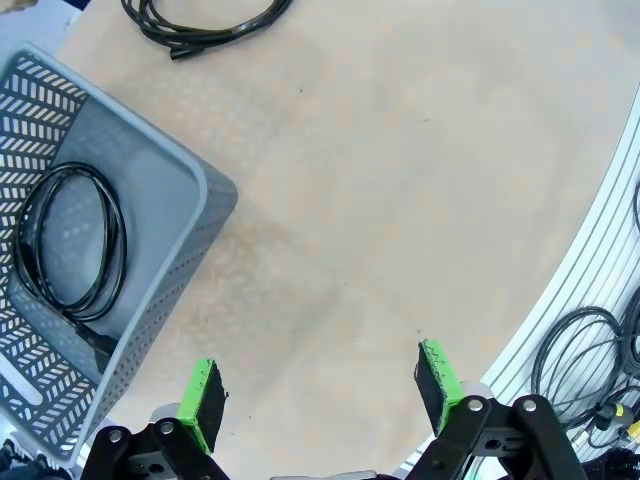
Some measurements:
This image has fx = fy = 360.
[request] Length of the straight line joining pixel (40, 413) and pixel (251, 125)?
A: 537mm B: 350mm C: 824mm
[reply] B: 350mm
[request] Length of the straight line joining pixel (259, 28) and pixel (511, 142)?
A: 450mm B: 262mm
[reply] B: 262mm
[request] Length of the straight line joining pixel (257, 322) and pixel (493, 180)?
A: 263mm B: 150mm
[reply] A: 263mm
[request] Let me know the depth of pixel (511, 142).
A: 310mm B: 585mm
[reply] A: 310mm
